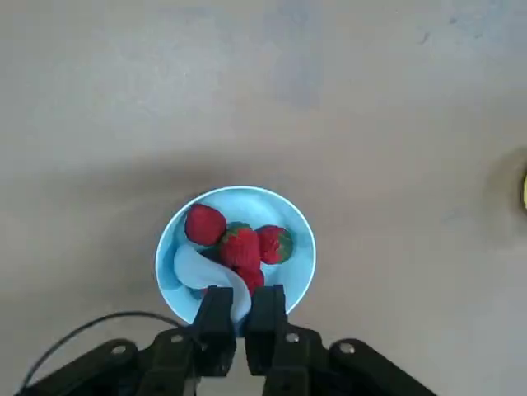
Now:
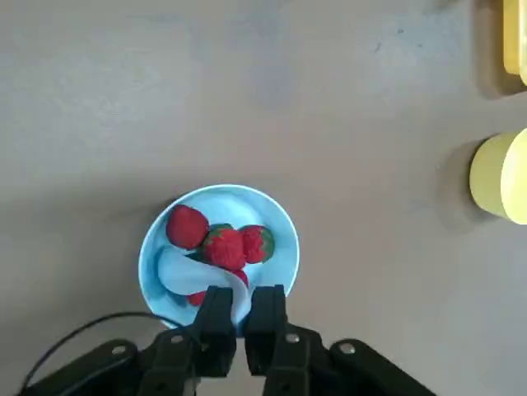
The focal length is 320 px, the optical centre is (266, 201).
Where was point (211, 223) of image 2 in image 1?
[229, 222]
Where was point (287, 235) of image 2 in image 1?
[306, 237]
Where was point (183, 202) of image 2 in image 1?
[202, 200]
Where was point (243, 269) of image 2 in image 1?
[259, 268]
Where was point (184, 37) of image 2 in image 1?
[213, 31]
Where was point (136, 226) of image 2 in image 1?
[158, 218]
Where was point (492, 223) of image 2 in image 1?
out of view
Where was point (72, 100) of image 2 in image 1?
[101, 94]
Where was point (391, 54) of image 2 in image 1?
[440, 47]
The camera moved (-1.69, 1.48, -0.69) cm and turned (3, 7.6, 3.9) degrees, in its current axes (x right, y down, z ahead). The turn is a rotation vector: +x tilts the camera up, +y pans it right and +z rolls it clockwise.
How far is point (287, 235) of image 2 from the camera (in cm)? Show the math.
In image 1: (306, 237)
Lens distortion: small
Corrected for the turn = (306, 237) rotated by (-3, -7.6, -3.9) degrees = (266, 252)
Shift in x = 266 − 287 = -21 px
Pixels from centre = 266 − 266 = 0 px
Depth = (focal length × move right − pixels from centre × move ahead) ÷ shift = (320 × (-1.69) − 0 × (-0.69)) ÷ (-21) = (-540.8 − 0) ÷ (-21) = -540.8 ÷ (-21) = 25.8 cm
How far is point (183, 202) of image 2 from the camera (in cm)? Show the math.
In image 1: (202, 200)
Lens distortion: small
Corrected for the turn = (202, 200) rotated by (-3, -7.6, -3.9) degrees = (157, 223)
Shift in x = 157 − 183 = -26 px
Pixels from centre = 157 − 266 = -109 px
Depth = (focal length × move right − pixels from centre × move ahead) ÷ shift = (320 × (-1.69) − (-109) × (-0.69)) ÷ (-26) = (-540.8 − 75.21) ÷ (-26) = -616.01 ÷ (-26) = 23.7 cm
